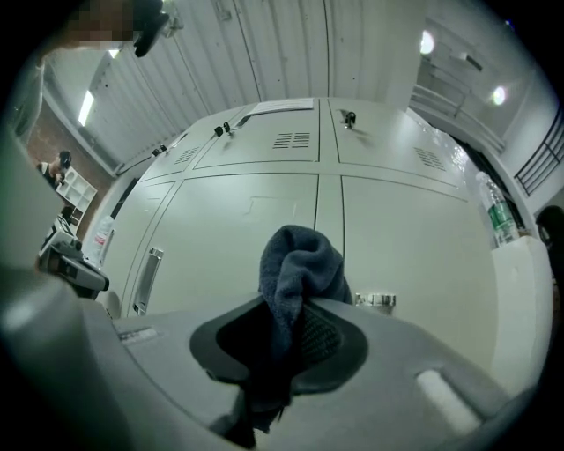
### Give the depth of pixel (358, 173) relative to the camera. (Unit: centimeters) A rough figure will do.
I'd say 17cm.

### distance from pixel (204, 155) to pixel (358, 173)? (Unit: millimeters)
It comes to 326mm.

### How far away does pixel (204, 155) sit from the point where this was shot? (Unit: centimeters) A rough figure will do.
It's about 27cm away.

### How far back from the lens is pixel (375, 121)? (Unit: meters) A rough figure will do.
It's about 0.25m away.

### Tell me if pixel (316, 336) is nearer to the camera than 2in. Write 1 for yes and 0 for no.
0

